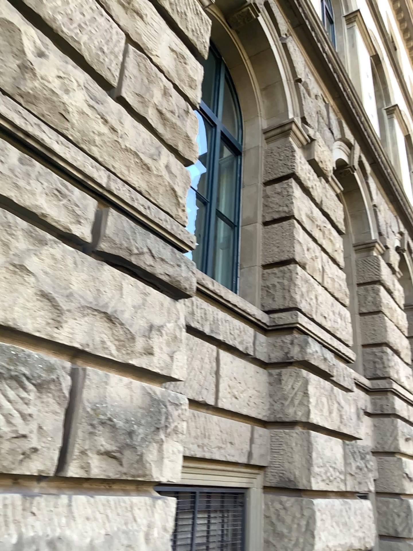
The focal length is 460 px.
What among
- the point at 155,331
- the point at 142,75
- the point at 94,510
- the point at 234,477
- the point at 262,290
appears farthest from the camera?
the point at 262,290

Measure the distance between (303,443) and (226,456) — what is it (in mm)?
672

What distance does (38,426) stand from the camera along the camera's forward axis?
69.5 inches

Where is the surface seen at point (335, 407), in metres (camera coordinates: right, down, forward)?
(1.38, 1.46, 4.88)

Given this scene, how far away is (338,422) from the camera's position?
4.89 metres

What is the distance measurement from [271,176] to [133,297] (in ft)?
9.84

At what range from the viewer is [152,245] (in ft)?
8.82

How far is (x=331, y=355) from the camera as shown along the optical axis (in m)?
4.93

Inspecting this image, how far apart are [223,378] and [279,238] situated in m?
1.67

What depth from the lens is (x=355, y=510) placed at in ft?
14.2

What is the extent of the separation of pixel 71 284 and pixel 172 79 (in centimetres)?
192

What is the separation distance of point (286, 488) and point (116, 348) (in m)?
2.25

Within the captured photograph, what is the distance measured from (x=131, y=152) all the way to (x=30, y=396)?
1.52 meters

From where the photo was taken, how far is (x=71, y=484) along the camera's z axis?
1900 mm

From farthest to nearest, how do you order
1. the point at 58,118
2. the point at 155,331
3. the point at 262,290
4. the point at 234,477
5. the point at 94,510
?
the point at 262,290 > the point at 234,477 > the point at 155,331 > the point at 58,118 > the point at 94,510

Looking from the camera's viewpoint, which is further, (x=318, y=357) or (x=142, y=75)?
(x=318, y=357)

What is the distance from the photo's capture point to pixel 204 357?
3541 mm

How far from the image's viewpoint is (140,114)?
2.85 m

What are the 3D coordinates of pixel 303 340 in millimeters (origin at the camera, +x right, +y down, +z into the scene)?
(908, 654, 4266)

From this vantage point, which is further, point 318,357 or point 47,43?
point 318,357

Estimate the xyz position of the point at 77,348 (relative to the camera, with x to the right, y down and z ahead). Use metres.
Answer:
(-0.58, 0.36, 2.07)

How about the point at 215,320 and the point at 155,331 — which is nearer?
the point at 155,331

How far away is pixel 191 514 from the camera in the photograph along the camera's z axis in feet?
11.3
